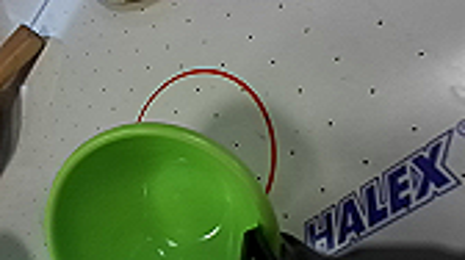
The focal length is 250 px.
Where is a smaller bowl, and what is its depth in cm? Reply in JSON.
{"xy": [153, 203], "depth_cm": 14.7}
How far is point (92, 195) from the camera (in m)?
0.134
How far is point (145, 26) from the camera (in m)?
0.219
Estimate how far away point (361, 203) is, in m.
0.124
